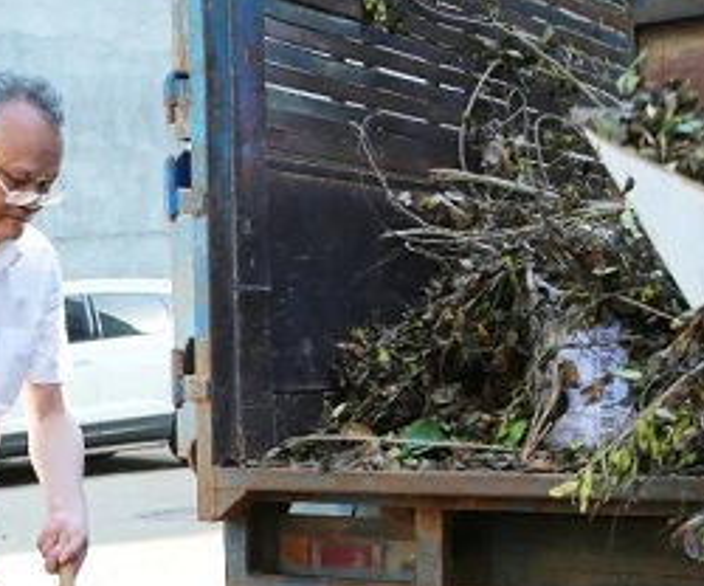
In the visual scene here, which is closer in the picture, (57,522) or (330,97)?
(57,522)

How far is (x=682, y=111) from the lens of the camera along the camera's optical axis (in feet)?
13.4

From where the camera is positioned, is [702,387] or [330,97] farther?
[330,97]

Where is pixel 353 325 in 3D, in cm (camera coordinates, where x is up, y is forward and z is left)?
(-8, 424, 0)

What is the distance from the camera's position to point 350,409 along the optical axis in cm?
405

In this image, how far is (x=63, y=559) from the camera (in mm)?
3399

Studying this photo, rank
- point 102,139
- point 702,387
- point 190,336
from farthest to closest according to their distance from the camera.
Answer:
point 102,139 > point 190,336 > point 702,387

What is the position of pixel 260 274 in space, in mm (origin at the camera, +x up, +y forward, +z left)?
(41, 3894, 210)

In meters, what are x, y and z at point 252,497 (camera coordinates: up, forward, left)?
(-0.46, 3.75, 0.22)

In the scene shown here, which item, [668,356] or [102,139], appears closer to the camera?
[668,356]

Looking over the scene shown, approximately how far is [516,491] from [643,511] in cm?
26

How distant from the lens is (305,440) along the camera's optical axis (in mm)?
3900

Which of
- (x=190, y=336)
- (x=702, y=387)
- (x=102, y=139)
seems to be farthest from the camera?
(x=102, y=139)

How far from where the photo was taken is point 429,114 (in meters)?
4.66

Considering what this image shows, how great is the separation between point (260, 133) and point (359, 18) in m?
0.59

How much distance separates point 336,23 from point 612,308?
3.35 ft

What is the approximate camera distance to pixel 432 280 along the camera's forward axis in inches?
177

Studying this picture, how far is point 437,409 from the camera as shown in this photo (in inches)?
157

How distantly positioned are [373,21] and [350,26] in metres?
0.11

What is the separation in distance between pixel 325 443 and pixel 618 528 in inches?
33.5

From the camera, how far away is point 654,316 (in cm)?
374

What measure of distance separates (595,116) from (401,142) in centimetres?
67

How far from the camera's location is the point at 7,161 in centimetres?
331
